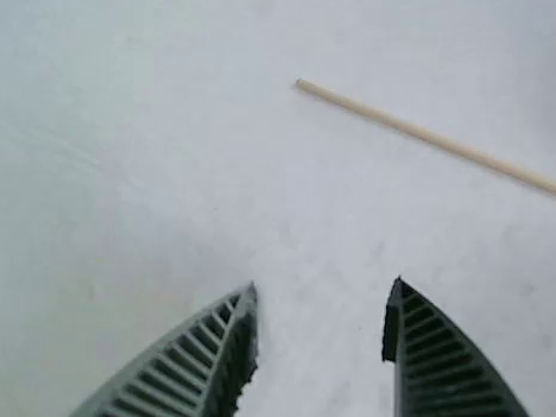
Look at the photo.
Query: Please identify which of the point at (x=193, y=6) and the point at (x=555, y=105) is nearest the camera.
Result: point at (x=555, y=105)
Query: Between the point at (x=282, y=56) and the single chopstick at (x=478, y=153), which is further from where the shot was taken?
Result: point at (x=282, y=56)
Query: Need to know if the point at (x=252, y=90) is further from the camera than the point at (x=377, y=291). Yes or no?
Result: Yes
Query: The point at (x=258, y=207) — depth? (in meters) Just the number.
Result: 0.256
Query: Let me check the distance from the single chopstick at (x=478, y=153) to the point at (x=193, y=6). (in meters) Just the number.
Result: 0.192
